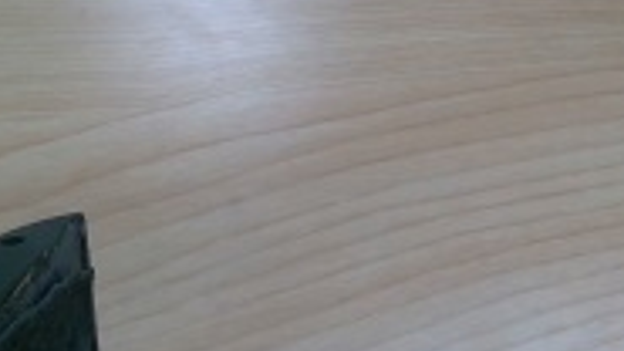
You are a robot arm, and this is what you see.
Question: Distance of the spot at pixel (487, 271) from the lens, in mm?
Answer: Depth: 151 mm.

Question: Let me know whether the spot at pixel (291, 150) is farther from the camera than 300 mm. Reply YES or NO.
Answer: NO.

Question: Which one is less deep in the scene, the spot at pixel (541, 11) or the spot at pixel (116, 258)?
Answer: The spot at pixel (116, 258).

Question: The spot at pixel (278, 268) is how far from the spot at pixel (217, 45), in mm?
Answer: Approximately 67 mm.

Question: For my depth test, please say which of the spot at pixel (278, 268) and the spot at pixel (268, 136) is the farther object.
Answer: Looks like the spot at pixel (268, 136).

Question: Judging from the image, how far is the spot at pixel (116, 258) from the spot at pixel (487, 271), in mm?
Answer: They're about 75 mm apart.

Question: Looking at this photo, what's the depth of the spot at pixel (217, 45), in mm?
Answer: Depth: 184 mm.

